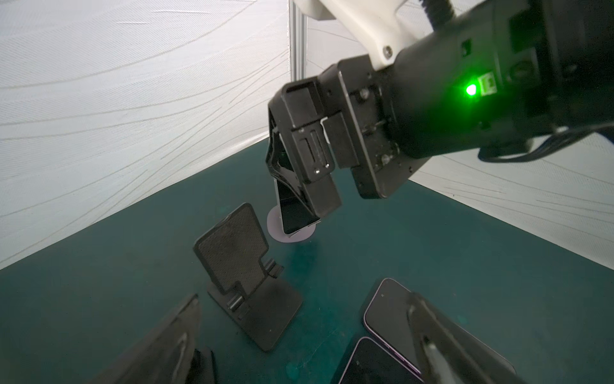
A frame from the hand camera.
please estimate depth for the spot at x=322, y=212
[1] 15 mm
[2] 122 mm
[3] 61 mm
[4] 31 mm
2
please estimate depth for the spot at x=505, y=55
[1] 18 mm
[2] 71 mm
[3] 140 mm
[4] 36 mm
2
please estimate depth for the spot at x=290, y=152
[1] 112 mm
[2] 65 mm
1
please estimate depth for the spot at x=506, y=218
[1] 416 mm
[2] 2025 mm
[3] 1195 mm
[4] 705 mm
1
